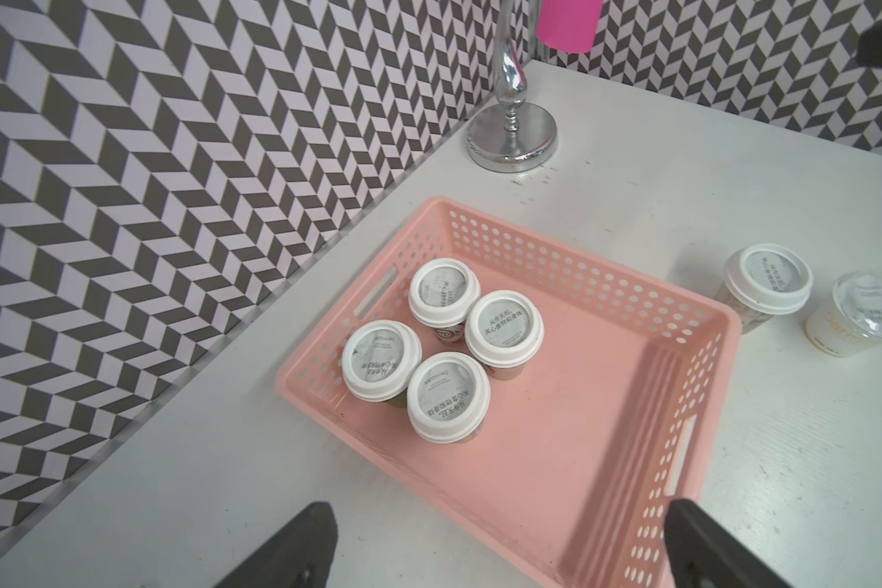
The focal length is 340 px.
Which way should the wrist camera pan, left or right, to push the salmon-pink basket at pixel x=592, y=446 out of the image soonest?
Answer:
left
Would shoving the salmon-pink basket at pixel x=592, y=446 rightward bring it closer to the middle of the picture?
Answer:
no
